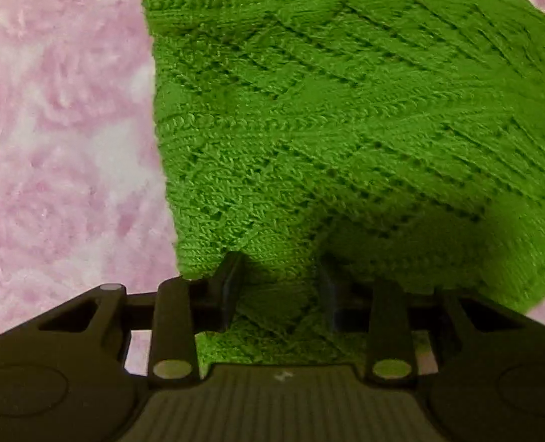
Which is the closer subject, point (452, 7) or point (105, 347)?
point (105, 347)

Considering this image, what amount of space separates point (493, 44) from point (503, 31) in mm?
14

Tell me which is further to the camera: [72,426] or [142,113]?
[142,113]

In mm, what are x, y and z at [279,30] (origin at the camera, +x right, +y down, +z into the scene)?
(3, -85, 155)

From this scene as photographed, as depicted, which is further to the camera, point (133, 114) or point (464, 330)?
point (133, 114)

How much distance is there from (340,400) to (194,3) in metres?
0.177

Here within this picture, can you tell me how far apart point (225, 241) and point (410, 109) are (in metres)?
0.095

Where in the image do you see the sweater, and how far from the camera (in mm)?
(344,135), 148 mm

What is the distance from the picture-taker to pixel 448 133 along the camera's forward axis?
0.487 ft

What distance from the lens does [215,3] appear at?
16.1cm

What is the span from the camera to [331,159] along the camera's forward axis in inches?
5.78

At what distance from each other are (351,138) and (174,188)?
0.075 meters

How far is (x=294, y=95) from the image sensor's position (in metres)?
0.153

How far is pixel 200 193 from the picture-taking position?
0.487 ft

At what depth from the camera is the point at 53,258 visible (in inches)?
8.50

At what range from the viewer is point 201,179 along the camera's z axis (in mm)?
149

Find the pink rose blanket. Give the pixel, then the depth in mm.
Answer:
(17,130), 232 mm

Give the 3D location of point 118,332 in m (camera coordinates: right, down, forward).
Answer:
(-0.037, 0.027, 0.082)

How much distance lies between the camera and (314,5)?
0.501 feet
